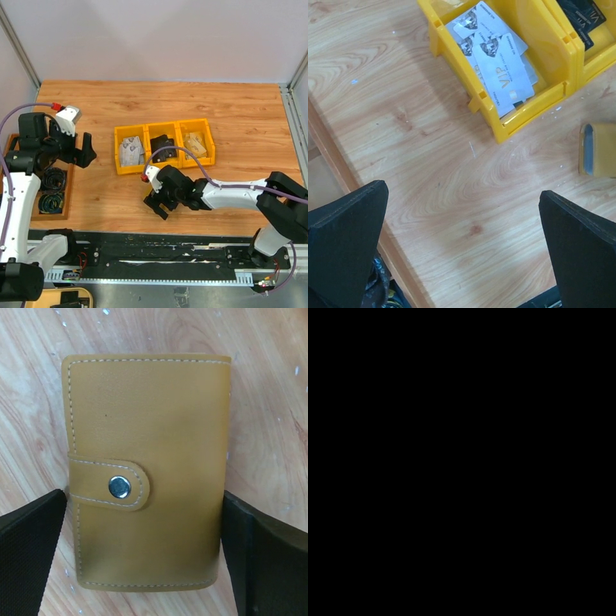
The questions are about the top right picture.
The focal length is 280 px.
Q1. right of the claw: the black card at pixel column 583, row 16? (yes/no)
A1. yes

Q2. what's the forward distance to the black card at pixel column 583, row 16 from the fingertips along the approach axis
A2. Around 11.9 in to go.

